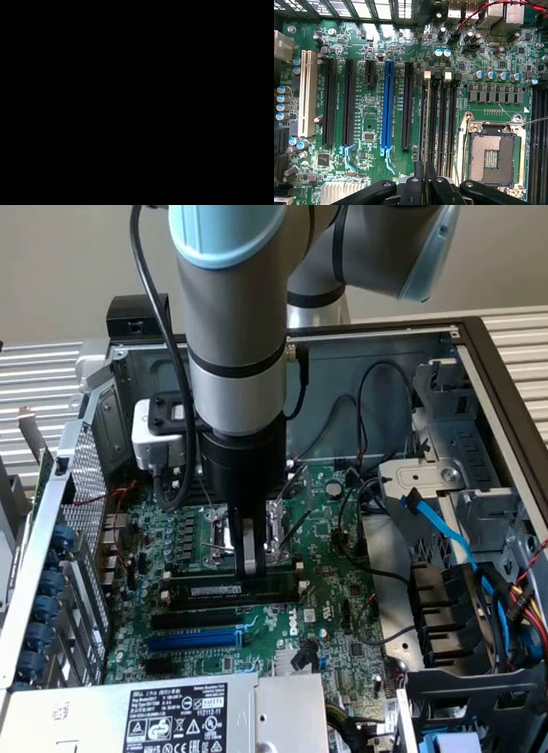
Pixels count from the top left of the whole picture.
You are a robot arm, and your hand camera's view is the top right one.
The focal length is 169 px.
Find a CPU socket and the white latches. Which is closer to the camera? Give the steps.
CPU socket: at (492, 158), depth ≈ 18.6 cm
White latches: at (427, 75), depth ≈ 16.5 cm
Compare the depths: 16.5 < 18.6
Closer to the camera: white latches
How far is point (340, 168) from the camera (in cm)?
18.1
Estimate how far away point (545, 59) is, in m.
0.187
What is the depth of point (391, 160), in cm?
18.3
